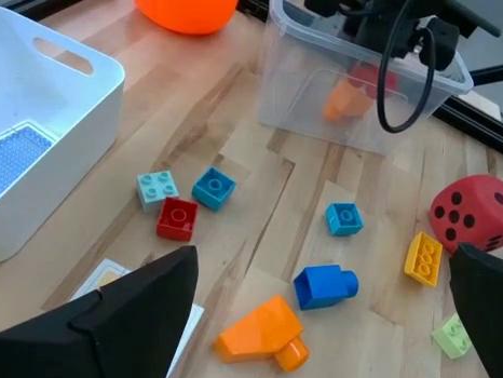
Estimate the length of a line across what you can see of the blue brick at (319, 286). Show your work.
Physical span ≈ 6.3 cm
Opposite edges: (294, 290), (358, 281)
Span in pixels = √((358 − 294)² + (290 − 281)²) = 65 px
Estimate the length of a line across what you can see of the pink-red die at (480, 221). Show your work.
Physical span ≈ 9.0 cm
Opposite edges: (460, 181), (493, 248)
Span in pixels = √((493 − 460)² + (248 − 181)²) = 75 px
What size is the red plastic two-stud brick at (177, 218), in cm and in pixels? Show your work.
Physical span ≈ 3.7 cm
Opposite edges: (172, 238), (182, 200)
Span in pixels = √((182 − 172)² + (238 − 200)²) = 39 px
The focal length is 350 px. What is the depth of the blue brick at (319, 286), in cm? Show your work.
Distance = focal length × physical span ÷ span in pixels = 350 × 6.3 ÷ 65 = 33.9 cm
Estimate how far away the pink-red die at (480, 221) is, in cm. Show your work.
Distance = focal length × physical span ÷ span in pixels = 350 × 9.0 ÷ 75 = 42.0 cm
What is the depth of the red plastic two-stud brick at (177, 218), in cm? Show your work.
Distance = focal length × physical span ÷ span in pixels = 350 × 3.7 ÷ 39 = 33.2 cm
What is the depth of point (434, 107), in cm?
42.9
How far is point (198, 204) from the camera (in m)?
0.331
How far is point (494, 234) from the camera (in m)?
0.405
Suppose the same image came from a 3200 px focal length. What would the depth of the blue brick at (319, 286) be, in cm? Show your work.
Distance = focal length × physical span ÷ span in pixels = 3200 × 6.3 ÷ 65 = 310.2 cm
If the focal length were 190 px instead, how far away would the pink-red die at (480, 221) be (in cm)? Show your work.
Distance = focal length × physical span ÷ span in pixels = 190 × 9.0 ÷ 75 = 22.8 cm
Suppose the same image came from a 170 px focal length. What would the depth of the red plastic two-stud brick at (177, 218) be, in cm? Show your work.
Distance = focal length × physical span ÷ span in pixels = 170 × 3.7 ÷ 39 = 16.1 cm
